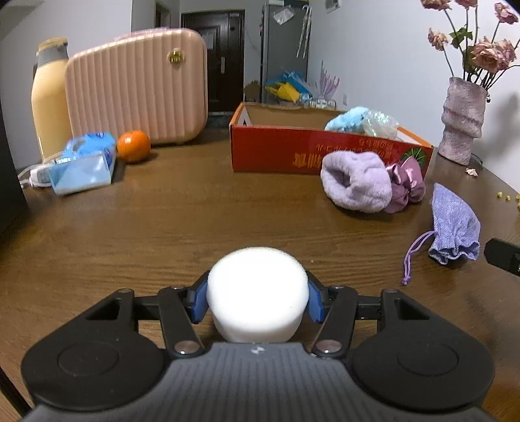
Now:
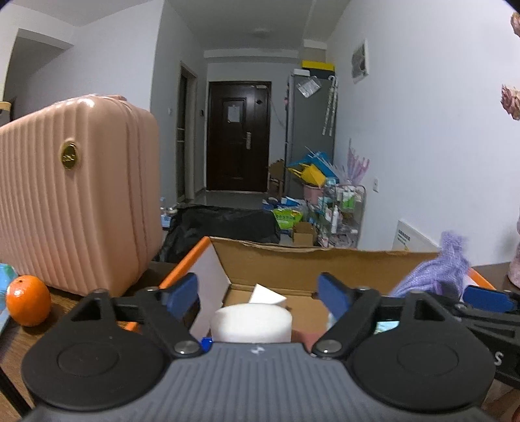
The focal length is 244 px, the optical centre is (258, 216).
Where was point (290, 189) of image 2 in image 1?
hidden
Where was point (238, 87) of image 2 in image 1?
[211, 16]
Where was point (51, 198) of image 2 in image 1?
[157, 82]
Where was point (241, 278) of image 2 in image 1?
[261, 125]
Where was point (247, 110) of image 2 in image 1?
[220, 37]
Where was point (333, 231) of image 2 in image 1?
hidden
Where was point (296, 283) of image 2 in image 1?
[291, 127]
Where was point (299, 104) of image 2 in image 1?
[273, 30]
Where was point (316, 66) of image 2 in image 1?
out of view
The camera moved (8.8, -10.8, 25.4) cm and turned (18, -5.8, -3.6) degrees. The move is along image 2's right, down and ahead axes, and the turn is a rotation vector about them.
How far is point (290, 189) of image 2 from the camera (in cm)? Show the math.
Same point in image 1: hidden, so can't triangulate
Estimated depth ≈ 277.7 cm
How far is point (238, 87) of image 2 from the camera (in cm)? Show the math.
Same point in image 1: (211, 16)
Lens distortion: too large to triangulate
Estimated depth ≈ 400.5 cm
